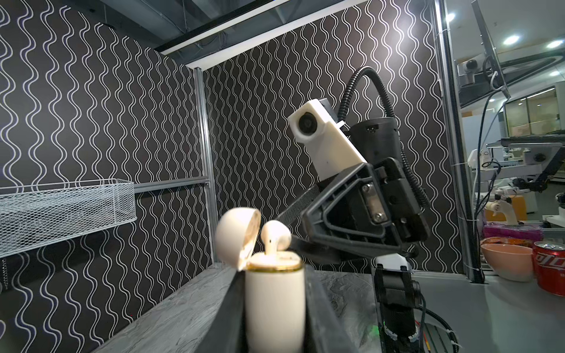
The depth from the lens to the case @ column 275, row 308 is 6.5cm.
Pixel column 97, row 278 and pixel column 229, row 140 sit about 67.1cm from each other.
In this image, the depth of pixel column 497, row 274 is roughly 61.8cm.
